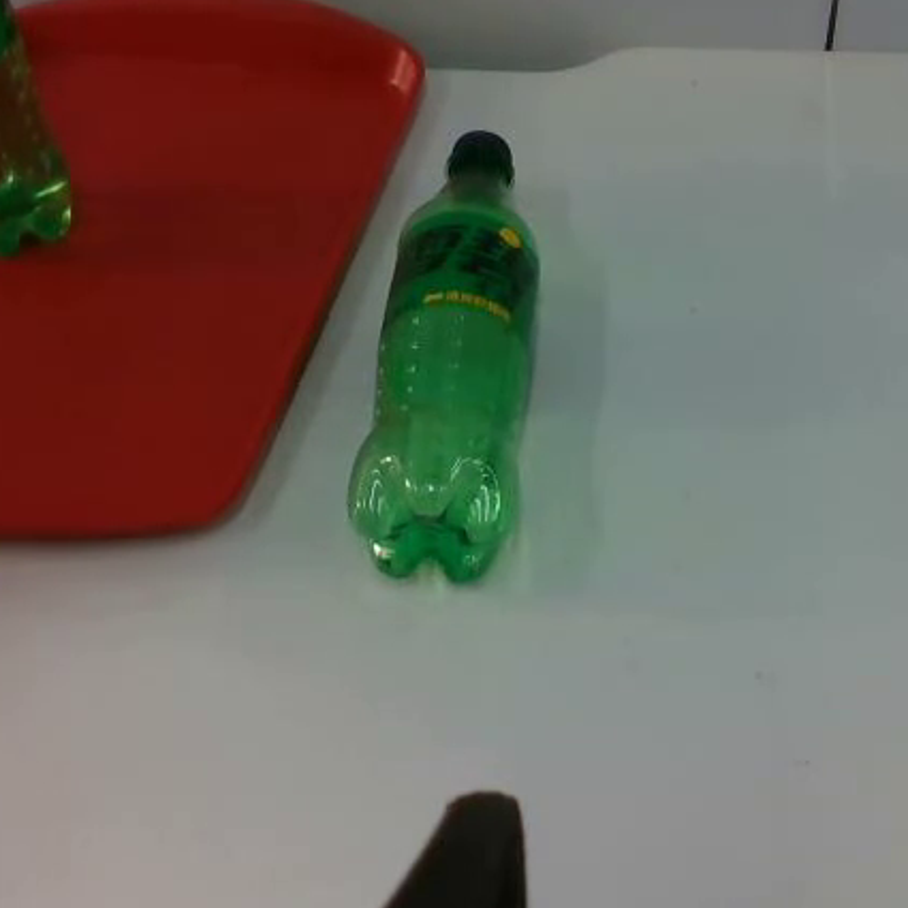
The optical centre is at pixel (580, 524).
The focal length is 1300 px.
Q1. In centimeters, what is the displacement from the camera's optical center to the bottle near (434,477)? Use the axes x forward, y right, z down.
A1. 46.2, -5.2, -1.7

